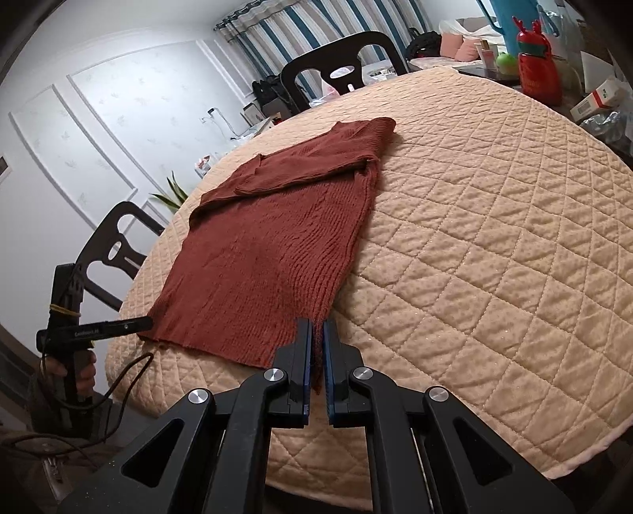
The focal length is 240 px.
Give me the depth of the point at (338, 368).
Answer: 85 mm
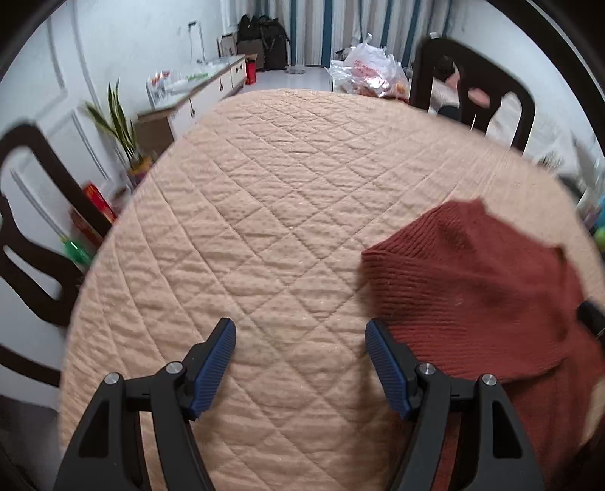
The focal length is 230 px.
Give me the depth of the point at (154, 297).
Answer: 131 mm
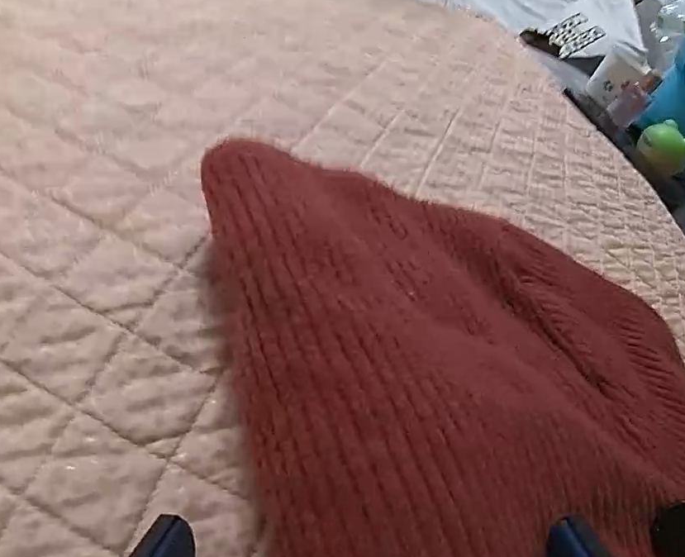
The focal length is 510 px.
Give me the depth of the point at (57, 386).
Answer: 124 mm
